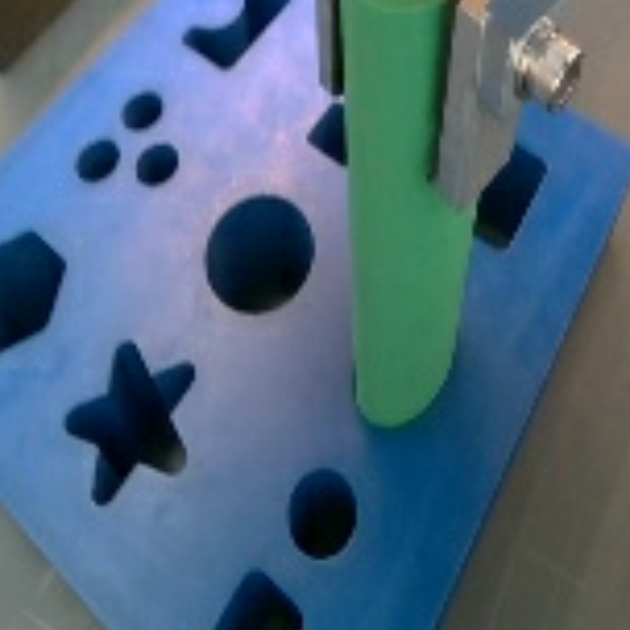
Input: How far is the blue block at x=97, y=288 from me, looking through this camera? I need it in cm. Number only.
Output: 26.2
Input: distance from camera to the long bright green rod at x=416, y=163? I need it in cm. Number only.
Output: 14.1
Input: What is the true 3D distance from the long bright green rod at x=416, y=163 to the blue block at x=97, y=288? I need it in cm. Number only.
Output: 16.2
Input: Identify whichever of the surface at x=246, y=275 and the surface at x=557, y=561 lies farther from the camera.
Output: surface at x=246, y=275
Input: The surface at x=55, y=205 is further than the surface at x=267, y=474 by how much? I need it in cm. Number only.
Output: 5.1
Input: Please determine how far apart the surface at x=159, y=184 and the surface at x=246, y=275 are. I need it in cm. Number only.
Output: 5.0
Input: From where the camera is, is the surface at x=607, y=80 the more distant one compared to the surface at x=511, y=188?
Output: Yes
